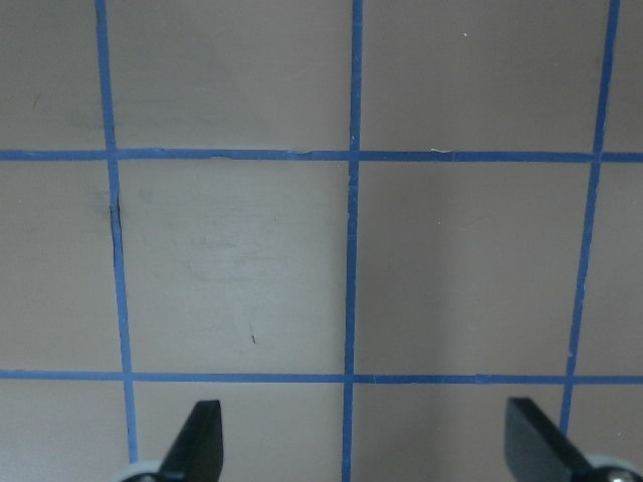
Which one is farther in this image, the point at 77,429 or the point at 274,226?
the point at 77,429

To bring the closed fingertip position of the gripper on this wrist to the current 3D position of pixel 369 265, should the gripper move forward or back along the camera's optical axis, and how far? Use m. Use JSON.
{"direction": "forward", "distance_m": 0.323}

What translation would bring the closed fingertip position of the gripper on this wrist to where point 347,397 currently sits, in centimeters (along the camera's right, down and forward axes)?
(1.1, 11.4, 35.1)

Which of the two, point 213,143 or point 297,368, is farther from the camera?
point 297,368

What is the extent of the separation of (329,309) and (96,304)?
9.68 inches

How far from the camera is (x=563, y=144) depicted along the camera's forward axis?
1.510ft

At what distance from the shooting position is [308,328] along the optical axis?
497 mm

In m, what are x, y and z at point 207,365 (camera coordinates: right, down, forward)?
(-0.129, 0.136, 0.505)

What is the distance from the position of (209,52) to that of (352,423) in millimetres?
415

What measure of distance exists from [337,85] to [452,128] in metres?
0.121

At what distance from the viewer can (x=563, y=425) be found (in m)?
0.518

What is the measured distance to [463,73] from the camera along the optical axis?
44.8 centimetres

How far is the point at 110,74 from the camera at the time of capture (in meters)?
0.448

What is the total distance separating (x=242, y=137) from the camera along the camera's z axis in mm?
459

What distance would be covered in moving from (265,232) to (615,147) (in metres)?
0.360

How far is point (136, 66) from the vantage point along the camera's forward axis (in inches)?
17.59

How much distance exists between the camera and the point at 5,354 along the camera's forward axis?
1.650ft

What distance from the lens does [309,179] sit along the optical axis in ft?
1.532

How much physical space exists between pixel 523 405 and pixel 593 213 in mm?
405

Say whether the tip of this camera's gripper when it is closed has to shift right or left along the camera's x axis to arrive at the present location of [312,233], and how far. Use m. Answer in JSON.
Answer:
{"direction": "left", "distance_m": 0.025}

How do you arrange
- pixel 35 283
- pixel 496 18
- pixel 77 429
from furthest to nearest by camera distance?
pixel 77 429
pixel 35 283
pixel 496 18

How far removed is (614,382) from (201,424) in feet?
1.732

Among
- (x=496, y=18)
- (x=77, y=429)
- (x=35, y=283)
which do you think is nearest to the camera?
(x=496, y=18)

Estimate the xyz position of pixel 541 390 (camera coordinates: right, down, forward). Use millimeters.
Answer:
(236, 165, 510)

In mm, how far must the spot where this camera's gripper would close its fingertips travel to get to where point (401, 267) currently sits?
331

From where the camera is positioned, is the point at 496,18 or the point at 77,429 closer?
the point at 496,18

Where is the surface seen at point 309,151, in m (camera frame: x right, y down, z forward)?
(-0.016, -0.089, 0.462)
